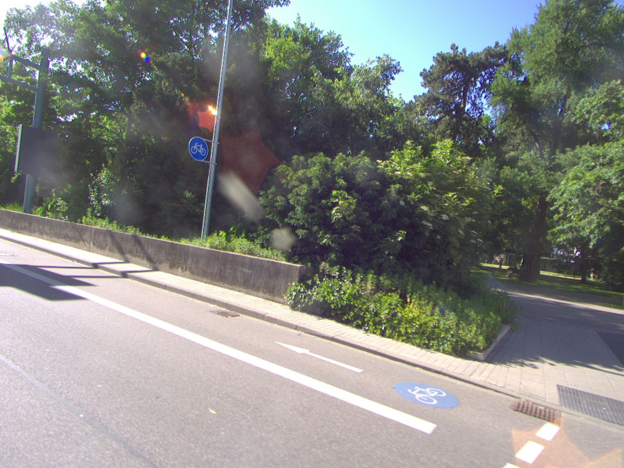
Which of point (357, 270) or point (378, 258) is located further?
point (378, 258)

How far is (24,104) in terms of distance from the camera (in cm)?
1870

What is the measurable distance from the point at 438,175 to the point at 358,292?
4.04m

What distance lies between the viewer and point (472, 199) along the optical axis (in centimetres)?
954

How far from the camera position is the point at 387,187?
9.07 metres

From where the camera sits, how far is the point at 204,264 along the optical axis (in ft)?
31.6

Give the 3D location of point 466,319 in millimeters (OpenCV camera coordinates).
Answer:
(2798, 1489, 6802)

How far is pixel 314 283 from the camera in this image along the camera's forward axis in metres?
7.97

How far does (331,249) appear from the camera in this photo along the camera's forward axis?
8.59 meters

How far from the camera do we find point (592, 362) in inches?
258

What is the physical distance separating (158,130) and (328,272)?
8.56 m

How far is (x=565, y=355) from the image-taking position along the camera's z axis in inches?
271

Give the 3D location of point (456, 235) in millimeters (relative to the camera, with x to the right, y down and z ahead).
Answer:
(3222, 32, 8439)

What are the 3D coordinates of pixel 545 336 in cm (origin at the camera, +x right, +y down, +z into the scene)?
(522, 220, 832)

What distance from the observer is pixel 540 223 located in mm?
29843

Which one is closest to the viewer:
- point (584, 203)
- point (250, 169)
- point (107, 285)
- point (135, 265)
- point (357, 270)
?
point (357, 270)

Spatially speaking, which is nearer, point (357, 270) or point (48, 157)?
point (357, 270)

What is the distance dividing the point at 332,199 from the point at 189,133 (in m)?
7.25

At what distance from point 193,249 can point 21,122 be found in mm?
15532

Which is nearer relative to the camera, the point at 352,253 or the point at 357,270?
the point at 357,270

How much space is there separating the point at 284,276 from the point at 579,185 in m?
15.3

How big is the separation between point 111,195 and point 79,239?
6.54ft

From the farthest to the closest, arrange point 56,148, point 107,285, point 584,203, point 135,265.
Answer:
point 56,148 → point 584,203 → point 135,265 → point 107,285
